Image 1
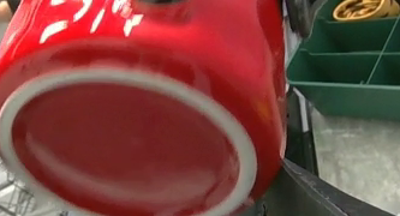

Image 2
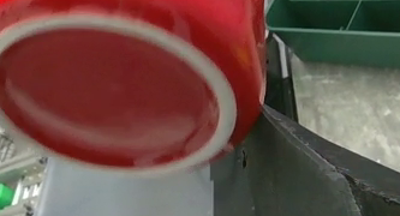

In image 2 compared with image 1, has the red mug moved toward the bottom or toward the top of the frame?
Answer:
toward the top
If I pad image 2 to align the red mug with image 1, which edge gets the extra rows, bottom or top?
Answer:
top
